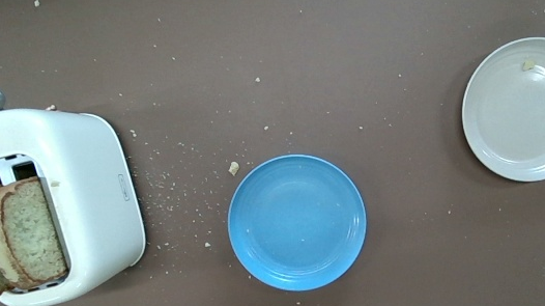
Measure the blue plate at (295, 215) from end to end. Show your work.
Real size ≈ 19.5 cm
Edge pixels: (229, 222), (365, 222)
Size in the image = 365 − 229 = 136 px
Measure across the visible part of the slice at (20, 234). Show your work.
Real size ≈ 10.4 cm
Edge pixels: (4, 186), (37, 284)
Size in the image = √((37 − 4)² + (284 − 186)²) = 103 px
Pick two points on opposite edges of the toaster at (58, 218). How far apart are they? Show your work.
Real size ≈ 21.2 cm
Edge pixels: (27, 109), (80, 294)
Size in the image = √((80 − 27)² + (294 − 109)²) = 192 px
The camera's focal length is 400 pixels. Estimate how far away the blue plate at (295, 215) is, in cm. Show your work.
Distance = focal length × real size ÷ size in the image = 400 × 19.5 ÷ 136 = 57.4 cm
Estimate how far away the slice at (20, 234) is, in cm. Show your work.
Distance = focal length × real size ÷ size in the image = 400 × 10.4 ÷ 103 = 40.4 cm
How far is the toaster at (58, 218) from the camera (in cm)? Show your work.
Distance = focal length × real size ÷ size in the image = 400 × 21.2 ÷ 192 = 44.2 cm
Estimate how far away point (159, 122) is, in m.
0.58
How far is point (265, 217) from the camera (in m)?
0.59
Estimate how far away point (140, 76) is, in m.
0.57
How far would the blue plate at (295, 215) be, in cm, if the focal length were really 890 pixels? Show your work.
Distance = focal length × real size ÷ size in the image = 890 × 19.5 ÷ 136 = 127.6 cm
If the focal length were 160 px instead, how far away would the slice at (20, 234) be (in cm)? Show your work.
Distance = focal length × real size ÷ size in the image = 160 × 10.4 ÷ 103 = 16.2 cm
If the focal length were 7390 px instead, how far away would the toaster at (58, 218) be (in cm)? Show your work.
Distance = focal length × real size ÷ size in the image = 7390 × 21.2 ÷ 192 = 816.0 cm
